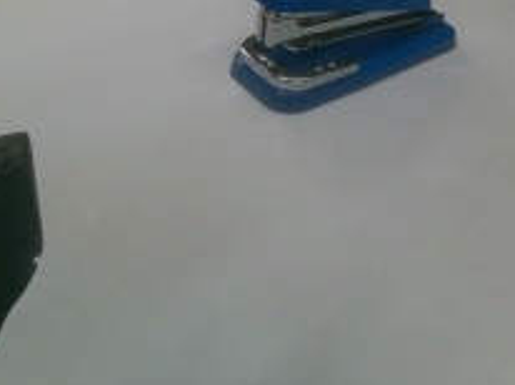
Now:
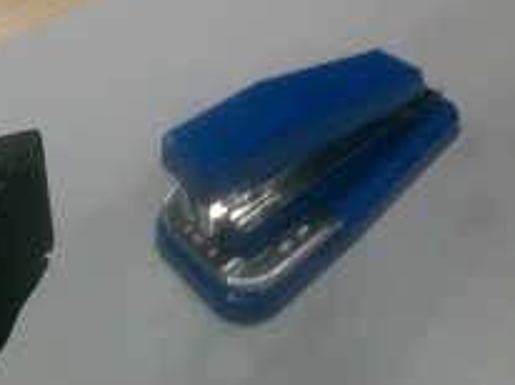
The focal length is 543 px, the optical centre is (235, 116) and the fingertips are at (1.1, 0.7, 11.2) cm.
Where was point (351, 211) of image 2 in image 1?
[365, 64]
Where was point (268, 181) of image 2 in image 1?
[313, 26]
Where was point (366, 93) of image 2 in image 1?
out of view
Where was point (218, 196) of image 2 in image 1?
[282, 13]
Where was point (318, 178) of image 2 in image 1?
[346, 37]
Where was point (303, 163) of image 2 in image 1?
[337, 26]
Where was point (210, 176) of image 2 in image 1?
out of view
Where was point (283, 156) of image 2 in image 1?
[325, 0]
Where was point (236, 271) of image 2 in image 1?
[284, 75]
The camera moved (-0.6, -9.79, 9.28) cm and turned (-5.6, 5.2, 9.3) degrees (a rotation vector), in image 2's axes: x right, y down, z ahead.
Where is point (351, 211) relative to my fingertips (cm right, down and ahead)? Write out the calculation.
Match in image 1: (365, 64)
Lens distortion: small
Without the rotation = (365, 64) rotated by (5.6, -5.2, -9.3) degrees = (301, -5)
Disparity in y = -5 − 211 = -216 px
Pixels from centre = -5 − 116 = -121 px
Depth = (focal length × move down − pixels from centre × move ahead) ÷ disparity = (543 × (-9.79) − (-121) × 9.28) ÷ (-216) = (-5315.97 − (-1122.88)) ÷ (-216) = -4193.09 ÷ (-216) = 19.4 cm
Right of the camera = (x − centre x) × depth ÷ focal length = (351 − 235) × 19.4 ÷ 543 = 4.1 cm
Down from the camera = (y − centre y) × depth ÷ focal length = (211 − 116) × 19.4 ÷ 543 = 3.4 cm
Offset = (right, down, depth) − fingertips = (4.1, 3.4, 19.4) − (1.1, 0.7, 11.2) = (3.0, 2.7, 8.2) cm
Is that point where the fingertips would close? no
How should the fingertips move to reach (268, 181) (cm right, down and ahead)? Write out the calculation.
Match in image 1: (313, 26)
Lens distortion: small
Without the rotation = (313, 26) rotated by (5.6, -5.2, -9.3) degrees = (244, -36)
Disparity in y = -36 − 181 = -217 px
Pixels from centre = -36 − 116 = -152 px
Depth = (focal length × move down − pixels from centre × move ahead) ÷ disparity = (543 × (-9.79) − (-152) × 9.28) ÷ (-217) = (-5315.97 − (-1410.56)) ÷ (-217) = -3905.41 ÷ (-217) = 18.0 cm
Right of the camera = (x − centre x) × depth ÷ focal length = (268 − 235) × 18.0 ÷ 543 = 1.1 cm
Down from the camera = (y − centre y) × depth ÷ focal length = (181 − 116) × 18.0 ÷ 543 = 2.2 cm
Offset = (right, down, depth) − fingertips = (1.1, 2.2, 18.0) − (1.1, 0.7, 11.2) = (0.0, 1.5, 6.8) cm
Is that point where the fingertips would close? no
